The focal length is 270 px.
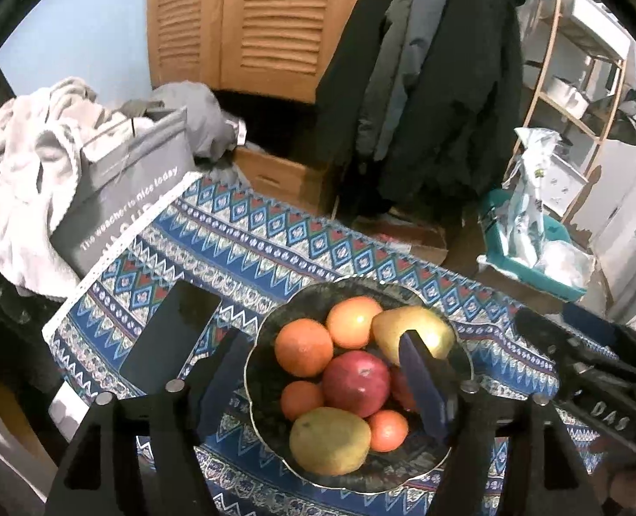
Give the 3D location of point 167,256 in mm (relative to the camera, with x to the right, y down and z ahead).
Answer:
(-221, -2, 347)

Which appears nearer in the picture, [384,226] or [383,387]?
[383,387]

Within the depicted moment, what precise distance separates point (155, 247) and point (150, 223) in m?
0.051

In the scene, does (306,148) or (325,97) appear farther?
(306,148)

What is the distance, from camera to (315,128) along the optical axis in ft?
1.905

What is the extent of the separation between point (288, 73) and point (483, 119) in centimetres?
49.2

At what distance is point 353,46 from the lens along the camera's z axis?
424mm

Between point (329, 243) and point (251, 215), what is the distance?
0.441ft

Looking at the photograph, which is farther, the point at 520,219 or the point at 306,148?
the point at 306,148

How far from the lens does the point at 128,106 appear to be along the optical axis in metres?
0.429

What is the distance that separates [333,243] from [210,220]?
7.86 inches

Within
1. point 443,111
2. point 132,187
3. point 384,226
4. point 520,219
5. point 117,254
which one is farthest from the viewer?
point 384,226

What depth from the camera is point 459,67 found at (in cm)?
35.0

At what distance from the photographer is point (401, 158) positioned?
19.80 inches

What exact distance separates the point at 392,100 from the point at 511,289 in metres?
0.503

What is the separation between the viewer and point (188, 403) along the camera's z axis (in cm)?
6.7

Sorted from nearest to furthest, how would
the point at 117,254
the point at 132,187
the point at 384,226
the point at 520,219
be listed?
1. the point at 117,254
2. the point at 132,187
3. the point at 520,219
4. the point at 384,226

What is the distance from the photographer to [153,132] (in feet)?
1.148

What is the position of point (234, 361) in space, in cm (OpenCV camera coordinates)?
(-3.3, 4.0, 9.5)

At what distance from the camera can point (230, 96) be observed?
0.763m

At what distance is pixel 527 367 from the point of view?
0.294 meters

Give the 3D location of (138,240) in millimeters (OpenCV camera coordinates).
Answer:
(-279, -28, 345)

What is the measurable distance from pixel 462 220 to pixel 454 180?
15.7 centimetres
